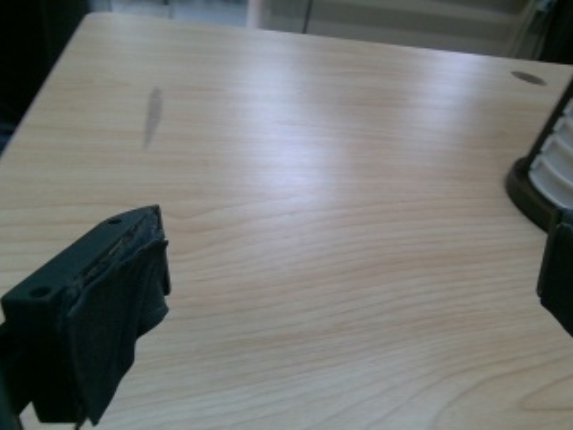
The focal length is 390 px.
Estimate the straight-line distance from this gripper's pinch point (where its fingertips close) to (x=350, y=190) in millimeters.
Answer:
129

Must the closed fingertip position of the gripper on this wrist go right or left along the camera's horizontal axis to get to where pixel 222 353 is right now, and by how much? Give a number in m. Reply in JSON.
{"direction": "left", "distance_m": 0.041}

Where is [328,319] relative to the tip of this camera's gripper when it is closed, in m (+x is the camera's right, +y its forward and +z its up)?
(0.000, 0.050, -0.037)

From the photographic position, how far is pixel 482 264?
20.2 centimetres

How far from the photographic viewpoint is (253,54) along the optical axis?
1.342 feet

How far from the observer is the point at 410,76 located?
0.43 metres

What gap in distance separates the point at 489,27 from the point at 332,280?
199.6 cm

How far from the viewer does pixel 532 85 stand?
19.44 inches

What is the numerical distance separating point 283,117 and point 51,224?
0.585 feet

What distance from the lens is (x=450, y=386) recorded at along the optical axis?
0.477 ft

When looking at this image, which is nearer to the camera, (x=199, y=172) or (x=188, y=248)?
(x=188, y=248)

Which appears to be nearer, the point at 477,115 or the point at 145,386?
the point at 145,386

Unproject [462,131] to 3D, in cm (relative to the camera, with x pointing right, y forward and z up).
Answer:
(15.7, 33.5, 7.4)

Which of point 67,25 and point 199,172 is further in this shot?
point 67,25

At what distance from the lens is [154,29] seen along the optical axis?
42.5 centimetres

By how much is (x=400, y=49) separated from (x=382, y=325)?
1.530 feet

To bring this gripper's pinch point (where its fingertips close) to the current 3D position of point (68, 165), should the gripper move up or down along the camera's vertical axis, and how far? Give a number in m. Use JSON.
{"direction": "up", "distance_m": 0.034}

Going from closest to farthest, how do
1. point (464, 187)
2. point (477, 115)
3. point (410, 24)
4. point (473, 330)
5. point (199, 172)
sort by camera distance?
point (473, 330) < point (199, 172) < point (464, 187) < point (477, 115) < point (410, 24)

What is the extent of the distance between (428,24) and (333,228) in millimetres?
1782

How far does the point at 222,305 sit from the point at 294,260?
42 millimetres

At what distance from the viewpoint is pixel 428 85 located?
1.374 ft

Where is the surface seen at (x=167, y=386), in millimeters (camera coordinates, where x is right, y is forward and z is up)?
(-40, 134, -58)

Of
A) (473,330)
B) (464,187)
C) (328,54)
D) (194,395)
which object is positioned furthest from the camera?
(328,54)

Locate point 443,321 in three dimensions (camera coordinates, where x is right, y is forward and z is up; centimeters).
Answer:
(7.0, 16.9, -4.8)

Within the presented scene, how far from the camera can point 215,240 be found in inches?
7.49

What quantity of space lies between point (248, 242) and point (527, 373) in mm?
135

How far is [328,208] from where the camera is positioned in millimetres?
221
